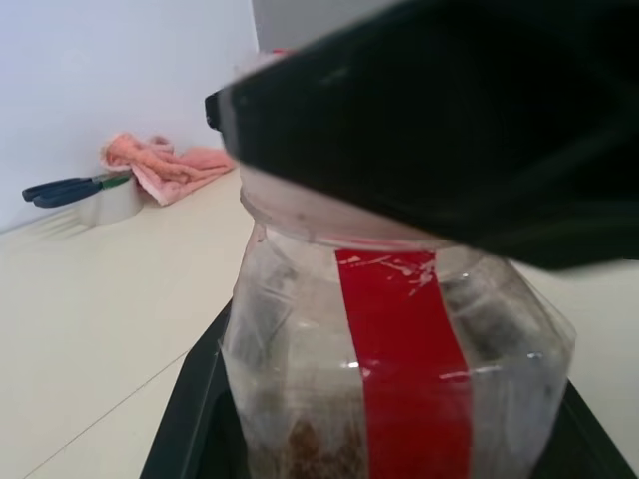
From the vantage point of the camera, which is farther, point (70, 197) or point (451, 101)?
point (70, 197)

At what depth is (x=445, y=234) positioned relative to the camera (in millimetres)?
62

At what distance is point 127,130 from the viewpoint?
1.925 feet

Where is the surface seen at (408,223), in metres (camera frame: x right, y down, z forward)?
(0.014, -0.003, 0.061)

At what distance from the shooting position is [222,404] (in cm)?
6.0

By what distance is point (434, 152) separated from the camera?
5.6 centimetres

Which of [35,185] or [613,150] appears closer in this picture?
[613,150]

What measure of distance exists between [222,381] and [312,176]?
0.116 feet

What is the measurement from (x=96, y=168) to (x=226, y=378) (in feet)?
1.974

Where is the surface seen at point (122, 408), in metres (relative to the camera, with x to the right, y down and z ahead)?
(-0.126, 0.107, 0.248)

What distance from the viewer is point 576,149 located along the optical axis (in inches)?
2.19

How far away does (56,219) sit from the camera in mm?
528

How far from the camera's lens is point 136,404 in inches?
9.86

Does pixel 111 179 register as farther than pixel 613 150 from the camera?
Yes

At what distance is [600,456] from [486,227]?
4.0cm

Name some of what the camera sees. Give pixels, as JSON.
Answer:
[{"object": "red label strip", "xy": [399, 369]}]

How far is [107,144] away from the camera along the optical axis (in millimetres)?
517
